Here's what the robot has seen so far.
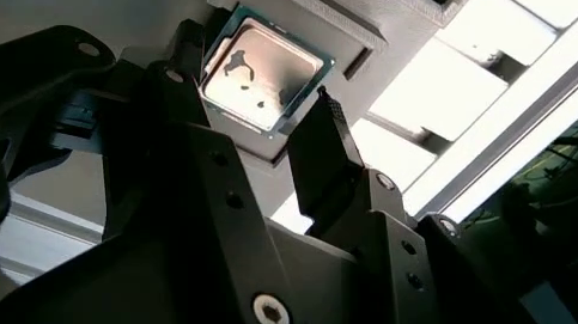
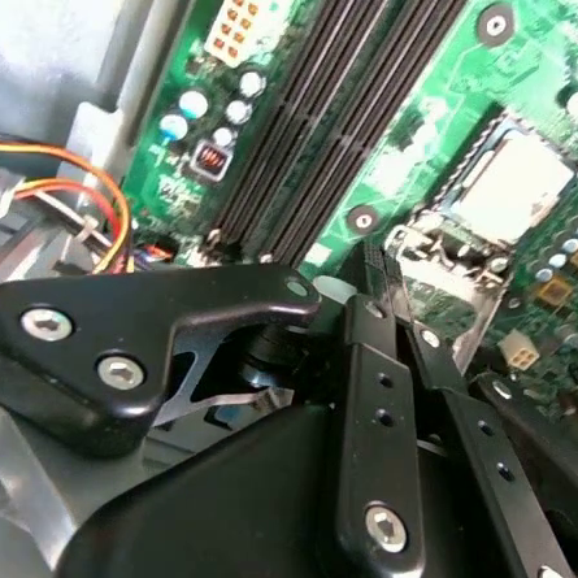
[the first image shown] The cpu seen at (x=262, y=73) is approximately 36 millimetres in width.
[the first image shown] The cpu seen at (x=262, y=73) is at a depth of 154 millimetres.
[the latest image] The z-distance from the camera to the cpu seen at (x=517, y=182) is 179 millimetres.
